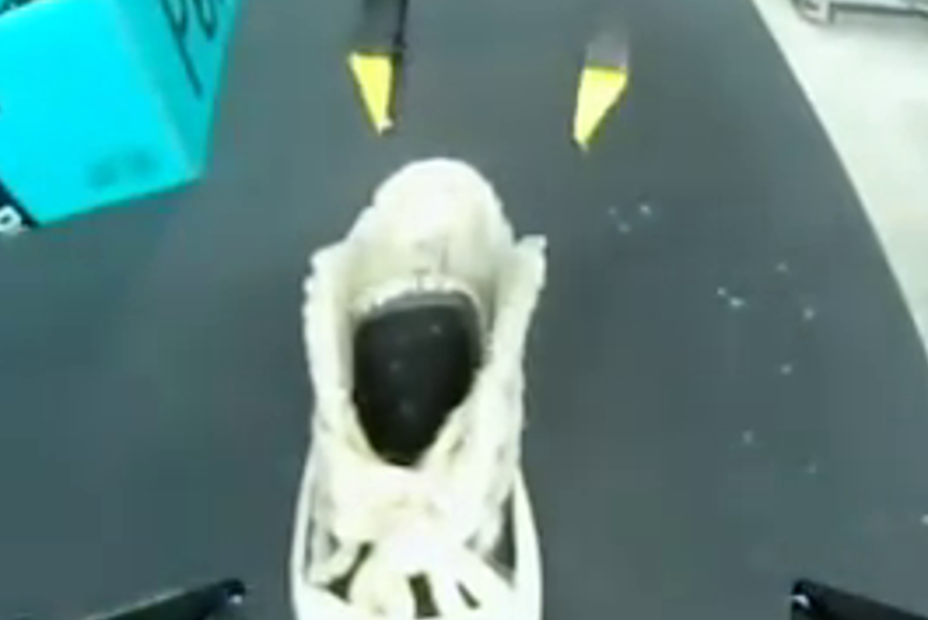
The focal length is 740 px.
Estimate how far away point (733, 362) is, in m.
0.353
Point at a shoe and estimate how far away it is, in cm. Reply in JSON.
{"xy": [411, 530], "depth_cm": 23.8}
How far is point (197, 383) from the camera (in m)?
0.359
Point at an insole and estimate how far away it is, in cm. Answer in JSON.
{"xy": [418, 352], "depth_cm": 27.5}
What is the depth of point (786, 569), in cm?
29.8
